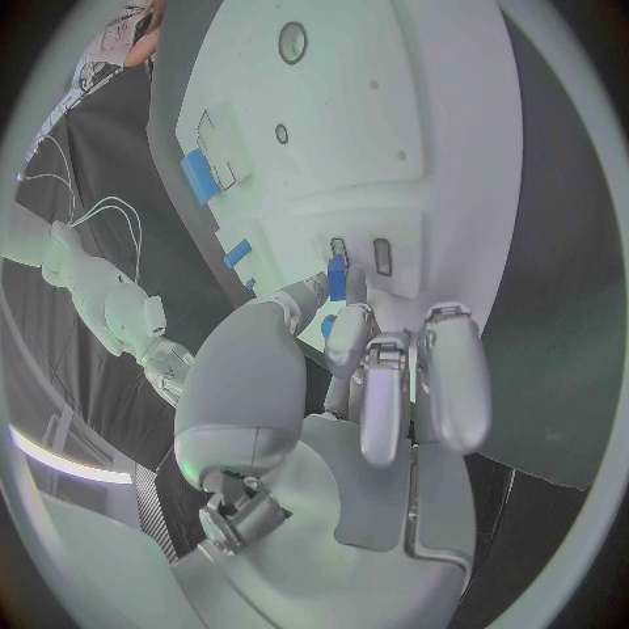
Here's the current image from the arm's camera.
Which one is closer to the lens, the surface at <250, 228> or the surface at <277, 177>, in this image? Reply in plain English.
It's the surface at <277, 177>.
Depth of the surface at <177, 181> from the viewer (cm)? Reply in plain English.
That's 31.7 cm.
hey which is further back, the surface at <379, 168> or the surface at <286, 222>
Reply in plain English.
That's the surface at <286, 222>.
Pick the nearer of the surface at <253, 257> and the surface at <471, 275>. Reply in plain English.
The surface at <471, 275> sits closer.
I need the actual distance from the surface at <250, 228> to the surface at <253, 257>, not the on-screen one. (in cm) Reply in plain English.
I get 4.7 cm.
